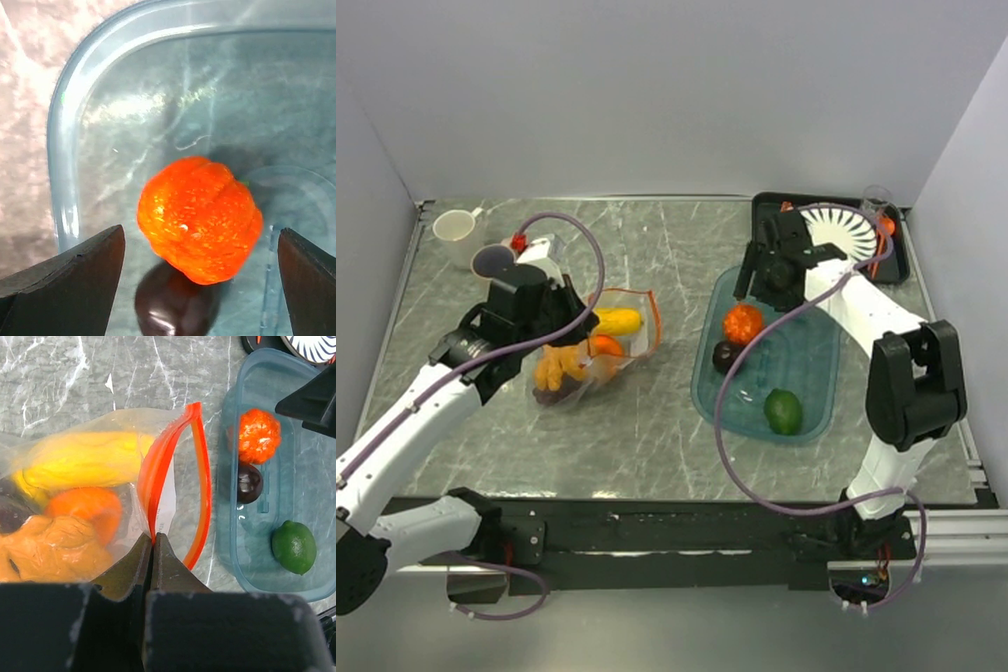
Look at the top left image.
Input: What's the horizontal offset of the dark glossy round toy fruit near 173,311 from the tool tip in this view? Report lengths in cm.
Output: left by 1.9 centimeters
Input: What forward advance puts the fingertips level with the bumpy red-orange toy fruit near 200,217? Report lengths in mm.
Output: 21 millimeters
